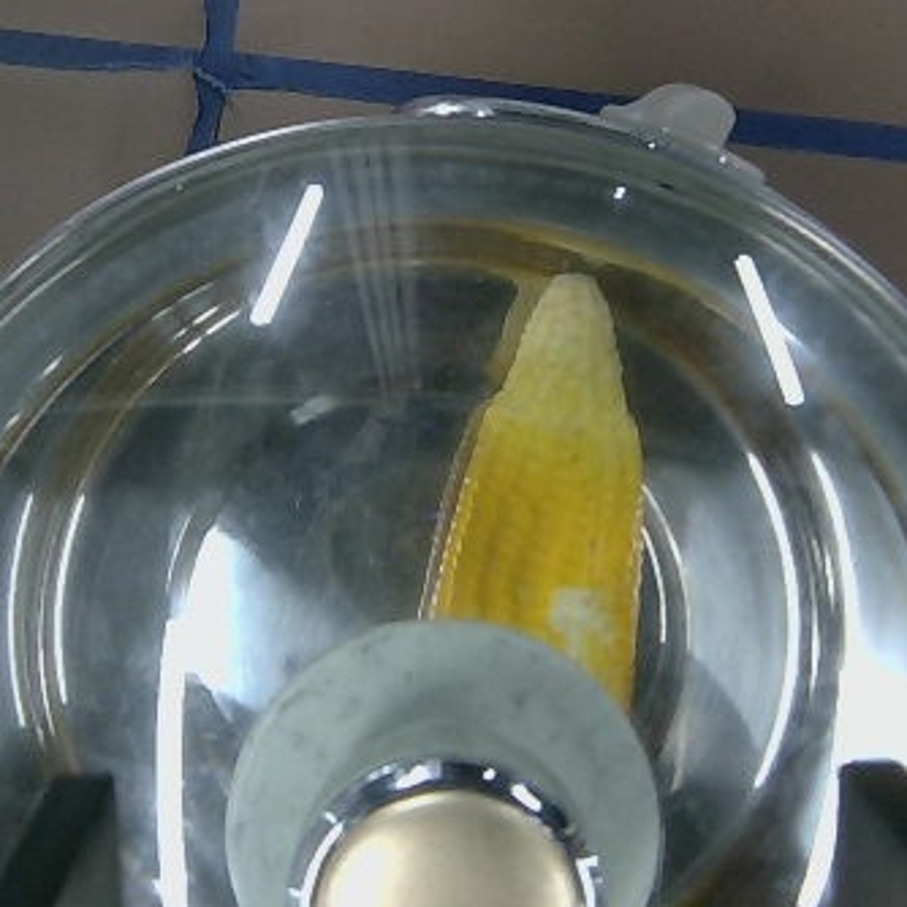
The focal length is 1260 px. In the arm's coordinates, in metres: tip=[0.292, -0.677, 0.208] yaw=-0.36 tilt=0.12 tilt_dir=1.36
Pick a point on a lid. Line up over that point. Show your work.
Lid: pixel (210, 446)
Spot straight below the gripper: (460, 746)
Error right in the picture: about -0.055 m
Error up in the picture: about 0.036 m
Picture right, in the arm's axes = (cos(yaw), sin(yaw)) = (cos(-0.36), sin(-0.36)) = (0.936, -0.352)
Picture up, in the arm's axes = (-sin(yaw), cos(yaw)) = (0.352, 0.936)
Move = error right * picture right + error up * picture up = -0.055 * (0.936, -0.352) + 0.036 * (0.352, 0.936) = (-0.039, 0.053) m
Goal = tip + move = (0.292, -0.677) + (-0.039, 0.053) = (0.253, -0.624) m
Distance to move = sqrt((-0.039)^2 + 0.053^2) = 0.066 m
Lined up already (within 0.02 m)? 0.066 >= 0.02, so no
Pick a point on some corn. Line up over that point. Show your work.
Corn: pixel (541, 533)
Spot straight below the gripper: (460, 746)
Error right in the picture: about 0.022 m
Error up in the picture: about 0.017 m
Picture right, in the arm's axes = (cos(yaw), sin(yaw)) = (cos(-0.36), sin(-0.36)) = (0.936, -0.352)
Picture up, in the arm's axes = (-sin(yaw), cos(yaw)) = (0.352, 0.936)
Move = error right * picture right + error up * picture up = 0.022 * (0.936, -0.352) + 0.017 * (0.352, 0.936) = (0.027, 0.008) m
Goal = tip + move = (0.292, -0.677) + (0.027, 0.008) = (0.319, -0.669) m
Distance to move = sqrt(0.027^2 + 0.008^2) = 0.028 m
Lined up already (within 0.02 m)? 0.028 >= 0.02, so no
